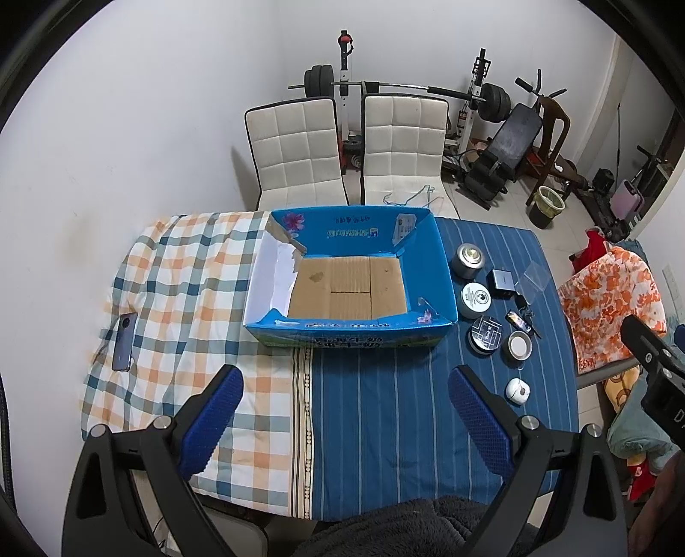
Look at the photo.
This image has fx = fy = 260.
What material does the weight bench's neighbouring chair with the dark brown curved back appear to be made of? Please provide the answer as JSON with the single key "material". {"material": "wood"}
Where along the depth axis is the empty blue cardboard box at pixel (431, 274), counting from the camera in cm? ~45.2 cm
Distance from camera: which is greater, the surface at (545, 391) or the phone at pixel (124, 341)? The phone at pixel (124, 341)
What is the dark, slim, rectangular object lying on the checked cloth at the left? It appears to be a mobile phone.
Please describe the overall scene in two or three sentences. The photograph shows an indoor room with a table covered partly by a checked cloth and partly by a blue striped cloth, on which an open box and several small items rest. Two pale padded chairs stand on the far side of the table, with a barbell and other exercise equipment behind them. Two gripper jaws with blue pads extend into the view from the lower edge.
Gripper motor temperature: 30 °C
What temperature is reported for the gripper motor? The reported gripper motor temperature is 30 °C.
